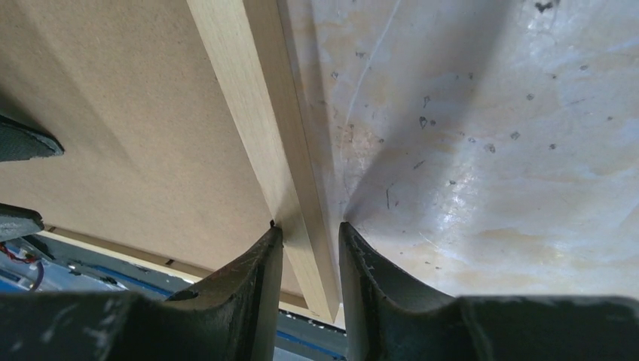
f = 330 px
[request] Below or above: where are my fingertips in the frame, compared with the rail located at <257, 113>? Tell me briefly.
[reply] In the frame, the fingertips are below the rail located at <257, 113>.
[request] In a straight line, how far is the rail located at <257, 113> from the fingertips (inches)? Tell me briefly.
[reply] Measured at the fingertips, my distance to the rail located at <257, 113> is 2.7 in.
